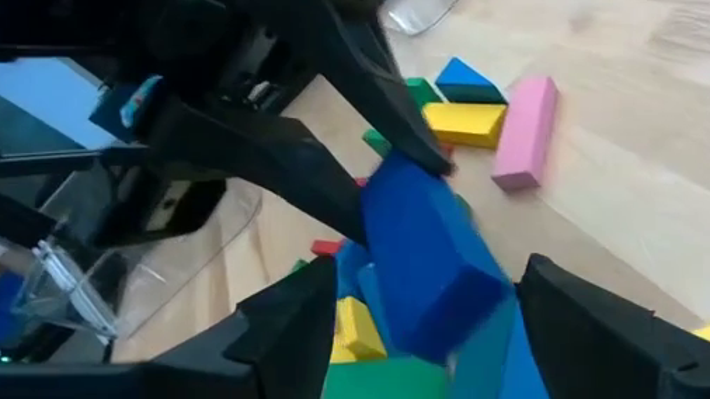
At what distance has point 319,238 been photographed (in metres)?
0.368

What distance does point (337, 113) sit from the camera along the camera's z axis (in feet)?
1.567

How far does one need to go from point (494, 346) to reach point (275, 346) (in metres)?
0.158

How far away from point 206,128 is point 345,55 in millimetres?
49

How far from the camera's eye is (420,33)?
45.1 cm

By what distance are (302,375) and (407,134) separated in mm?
75

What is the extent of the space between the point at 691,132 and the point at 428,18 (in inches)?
12.00

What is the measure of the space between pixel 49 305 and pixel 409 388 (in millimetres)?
455

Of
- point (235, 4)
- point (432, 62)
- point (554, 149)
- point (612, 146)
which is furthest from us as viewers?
point (432, 62)

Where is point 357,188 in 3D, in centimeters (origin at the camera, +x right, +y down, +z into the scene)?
(0.1, -0.4, 15.4)

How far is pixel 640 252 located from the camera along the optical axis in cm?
18.8

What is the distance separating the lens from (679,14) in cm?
24.0

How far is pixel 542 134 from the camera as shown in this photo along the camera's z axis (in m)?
0.254

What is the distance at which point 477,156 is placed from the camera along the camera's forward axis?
0.293m

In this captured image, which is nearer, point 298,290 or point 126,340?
point 298,290

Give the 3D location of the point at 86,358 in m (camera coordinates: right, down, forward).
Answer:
(-0.315, 0.188, 0.563)

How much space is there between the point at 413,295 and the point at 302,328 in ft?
0.095

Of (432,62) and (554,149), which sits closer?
(554,149)

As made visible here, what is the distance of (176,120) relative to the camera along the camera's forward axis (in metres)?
0.144

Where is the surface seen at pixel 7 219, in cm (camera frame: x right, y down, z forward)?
(-40.3, 2.4, 56.2)

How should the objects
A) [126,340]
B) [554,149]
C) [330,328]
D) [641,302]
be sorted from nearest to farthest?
[330,328]
[641,302]
[554,149]
[126,340]

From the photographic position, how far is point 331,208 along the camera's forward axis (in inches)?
5.59

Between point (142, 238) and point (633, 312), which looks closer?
point (633, 312)
